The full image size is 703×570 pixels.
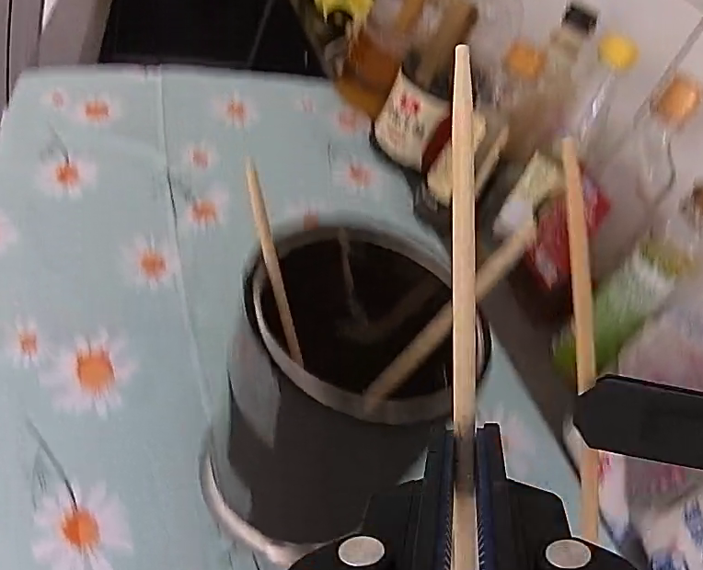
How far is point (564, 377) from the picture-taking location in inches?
18.46

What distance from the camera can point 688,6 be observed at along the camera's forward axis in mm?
387

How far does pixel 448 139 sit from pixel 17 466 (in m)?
0.488

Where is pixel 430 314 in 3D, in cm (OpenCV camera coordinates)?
(3.7, 1.4, 26.7)

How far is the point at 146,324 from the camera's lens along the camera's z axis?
0.384 meters

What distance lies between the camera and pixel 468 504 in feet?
0.398

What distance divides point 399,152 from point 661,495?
42.4 cm

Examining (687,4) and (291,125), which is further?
(291,125)

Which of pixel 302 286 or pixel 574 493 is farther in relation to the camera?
pixel 574 493

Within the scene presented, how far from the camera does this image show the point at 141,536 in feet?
0.934

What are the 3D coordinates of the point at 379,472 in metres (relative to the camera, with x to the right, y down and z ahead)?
(0.010, 0.078, 0.228)

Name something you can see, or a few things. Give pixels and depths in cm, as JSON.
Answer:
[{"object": "black cup", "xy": [318, 448], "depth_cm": 21.5}, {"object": "daisy tablecloth", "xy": [33, 274], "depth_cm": 37.8}, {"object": "dark sink", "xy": [190, 17], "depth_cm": 94.4}]

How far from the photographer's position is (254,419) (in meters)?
0.227

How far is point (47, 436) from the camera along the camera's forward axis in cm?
30.5

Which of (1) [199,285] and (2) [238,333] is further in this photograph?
(1) [199,285]

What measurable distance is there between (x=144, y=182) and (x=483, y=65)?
0.335 meters

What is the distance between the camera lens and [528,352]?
0.479 metres

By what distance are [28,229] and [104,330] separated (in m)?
0.121
